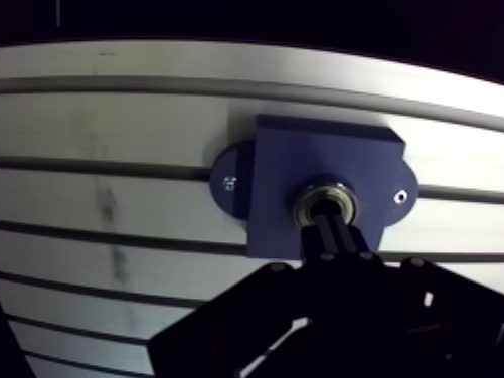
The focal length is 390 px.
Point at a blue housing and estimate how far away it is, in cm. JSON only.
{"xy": [289, 156], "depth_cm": 18.6}
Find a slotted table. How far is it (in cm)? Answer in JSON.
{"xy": [88, 121], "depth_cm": 20.1}
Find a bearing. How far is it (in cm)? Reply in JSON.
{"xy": [324, 188], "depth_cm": 18.6}
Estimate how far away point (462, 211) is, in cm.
22.9
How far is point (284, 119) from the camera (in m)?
0.196
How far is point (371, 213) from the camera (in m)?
0.200
